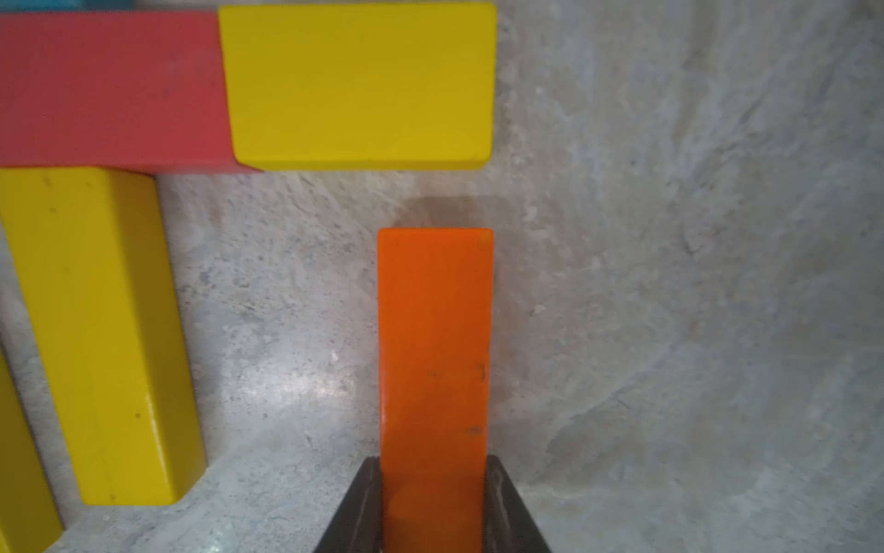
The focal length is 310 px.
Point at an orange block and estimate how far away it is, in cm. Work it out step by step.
Pixel: (435, 344)
Edges: (379, 390), (488, 390)
Size in pixels = 488 - 379 = 109 px
Real size ≈ 2.8 cm
Distance from the camera = focal length × real size / size in pixels = 310 × 2.8 / 109 = 8.0 cm
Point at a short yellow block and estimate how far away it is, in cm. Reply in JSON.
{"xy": [358, 86], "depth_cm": 7.2}
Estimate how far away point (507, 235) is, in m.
0.092
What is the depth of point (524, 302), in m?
0.096
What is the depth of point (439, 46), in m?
0.070
